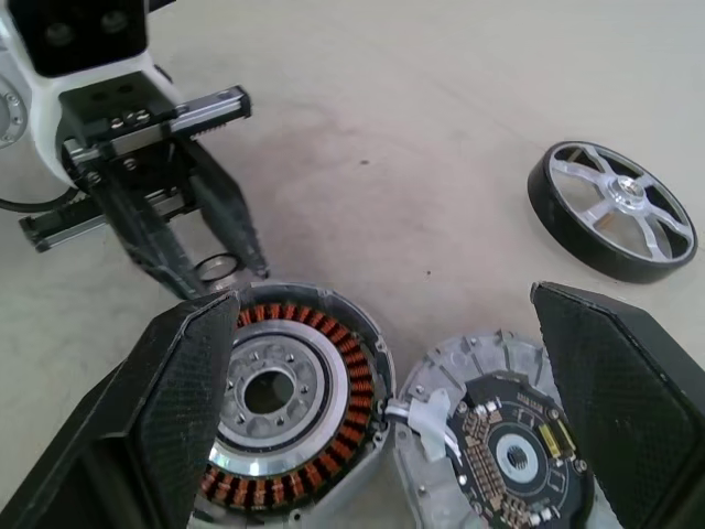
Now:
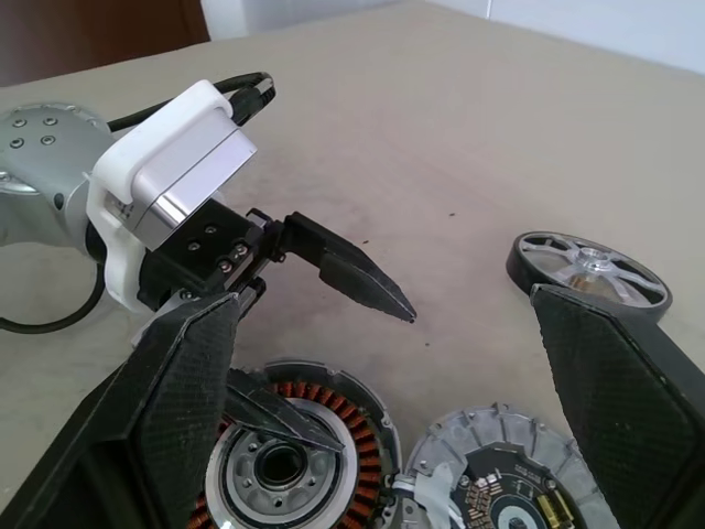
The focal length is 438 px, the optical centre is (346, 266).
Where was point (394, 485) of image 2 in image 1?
[387, 410]
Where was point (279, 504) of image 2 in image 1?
[264, 426]
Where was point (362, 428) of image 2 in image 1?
[355, 352]
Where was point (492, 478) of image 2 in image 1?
[492, 406]
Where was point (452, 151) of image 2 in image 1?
[463, 71]
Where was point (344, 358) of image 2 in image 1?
[337, 282]
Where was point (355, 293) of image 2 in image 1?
moved
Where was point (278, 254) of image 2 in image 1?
moved
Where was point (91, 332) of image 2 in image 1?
[66, 250]
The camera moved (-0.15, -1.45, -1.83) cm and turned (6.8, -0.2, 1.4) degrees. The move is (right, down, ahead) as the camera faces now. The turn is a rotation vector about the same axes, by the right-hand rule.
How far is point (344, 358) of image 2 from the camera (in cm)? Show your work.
Match in image 1: (337, 282)
Lens distortion: small
With the camera's turn undone = (337, 282) rotated by (-6.8, 0.2, -1.4) degrees = (339, 335)
Shift in y = 335 - 358 = -23 px
Pixels from centre = 335 - 266 = 69 px
Depth = (focal length * move down - pixels from centre * move ahead) / shift = (438 * (-1.45) - 69 * (-1.83)) / (-23) = (-635.1 - (-126.27)) / (-23) = -508.83 / (-23) = 22.1 cm
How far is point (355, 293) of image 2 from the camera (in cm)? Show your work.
Match in image 1: it moved, so can't triangulate
Estimated depth ≈ 20.0 cm
